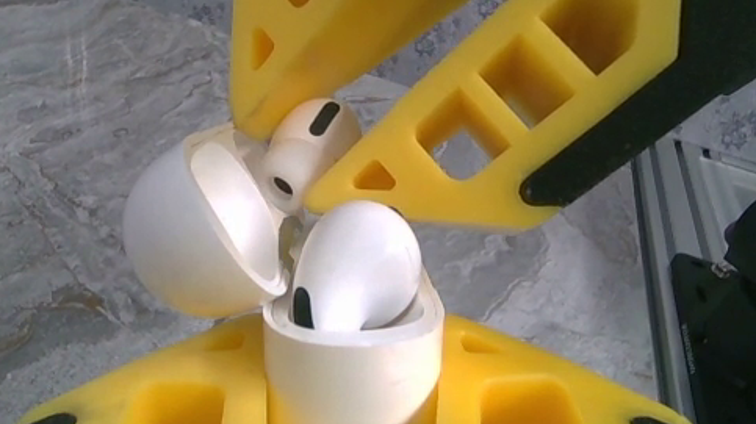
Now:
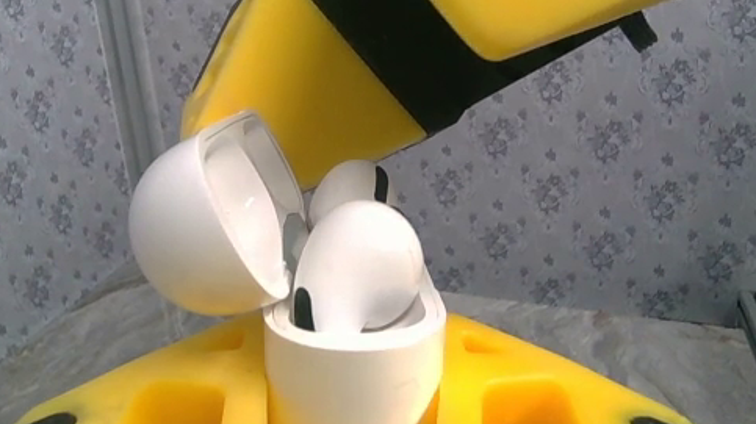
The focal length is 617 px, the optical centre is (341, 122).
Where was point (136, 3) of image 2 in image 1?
out of view
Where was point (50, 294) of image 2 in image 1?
out of view
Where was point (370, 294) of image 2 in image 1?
moved
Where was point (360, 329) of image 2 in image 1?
moved
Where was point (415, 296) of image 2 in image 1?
on the gripper
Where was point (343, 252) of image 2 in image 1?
moved
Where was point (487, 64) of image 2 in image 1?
moved
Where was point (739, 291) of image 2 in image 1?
hidden
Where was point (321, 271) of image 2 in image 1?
moved
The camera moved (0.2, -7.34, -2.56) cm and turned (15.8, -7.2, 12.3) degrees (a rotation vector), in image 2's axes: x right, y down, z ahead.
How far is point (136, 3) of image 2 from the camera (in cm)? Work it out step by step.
In image 1: out of view, so can't triangulate
Depth by eye ≈ 79.9 cm
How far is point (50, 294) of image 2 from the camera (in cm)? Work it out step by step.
In image 1: out of view, so can't triangulate
Depth by eye ≈ 72.4 cm
